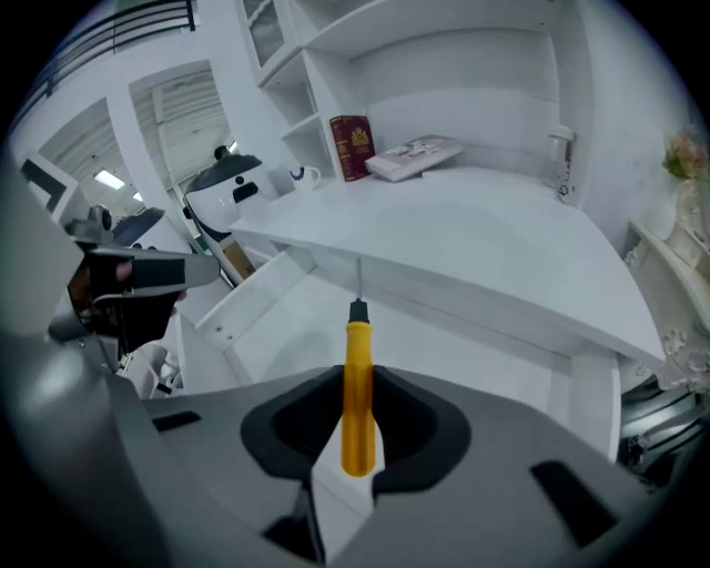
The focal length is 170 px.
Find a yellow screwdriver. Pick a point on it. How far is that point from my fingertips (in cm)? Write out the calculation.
Where the fingertips would meet: pixel (348, 361), depth ≈ 10.7 cm
Yellow screwdriver: pixel (358, 423), depth ≈ 8.7 cm
Forward = object depth − fingertip depth = 8.7 − 10.7 = -2.0 cm
Right of the fingertips ≈ 0.7 cm
Down from the fingertips ≈ 3.6 cm
Distance = √(forward² + right² + down²) = √((-2.0)² + 0.7² + 3.6²) = 4.2 cm
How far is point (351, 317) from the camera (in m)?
0.124
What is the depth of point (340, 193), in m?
0.430
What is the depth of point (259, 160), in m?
0.880
